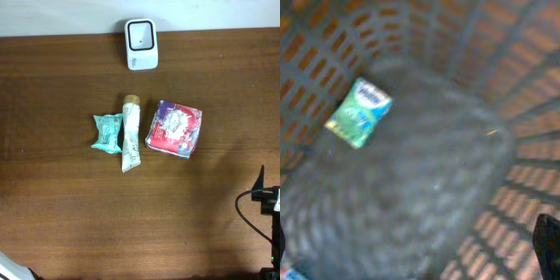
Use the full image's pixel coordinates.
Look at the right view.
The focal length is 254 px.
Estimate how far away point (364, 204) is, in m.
0.33
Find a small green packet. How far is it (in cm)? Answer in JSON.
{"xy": [359, 110], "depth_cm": 30.7}
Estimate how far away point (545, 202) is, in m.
0.21
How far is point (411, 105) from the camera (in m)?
0.34
